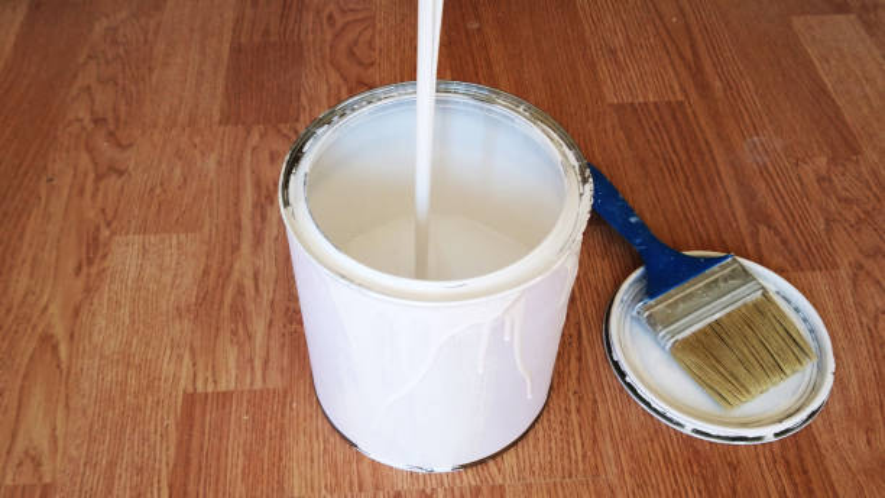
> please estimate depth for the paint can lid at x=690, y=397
894 millimeters
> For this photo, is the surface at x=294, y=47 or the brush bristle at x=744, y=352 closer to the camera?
the brush bristle at x=744, y=352
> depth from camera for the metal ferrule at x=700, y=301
910 millimeters
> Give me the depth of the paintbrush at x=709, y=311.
905 millimeters
